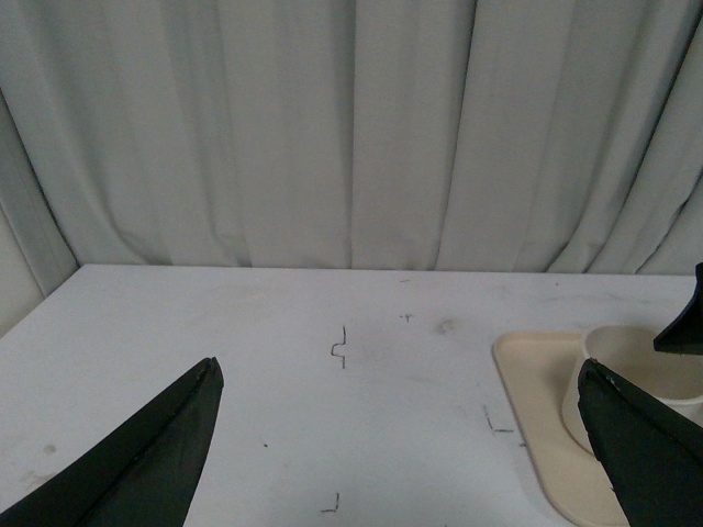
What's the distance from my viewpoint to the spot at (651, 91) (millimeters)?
Roughly 466 millimeters
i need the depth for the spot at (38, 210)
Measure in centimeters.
Roughly 56.0 centimeters
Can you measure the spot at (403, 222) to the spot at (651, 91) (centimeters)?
Roughly 30.5 centimeters
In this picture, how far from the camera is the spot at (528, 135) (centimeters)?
Roughly 49.4 centimeters
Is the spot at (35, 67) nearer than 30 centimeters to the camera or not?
No
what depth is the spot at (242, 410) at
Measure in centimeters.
Roughly 41.8 centimeters
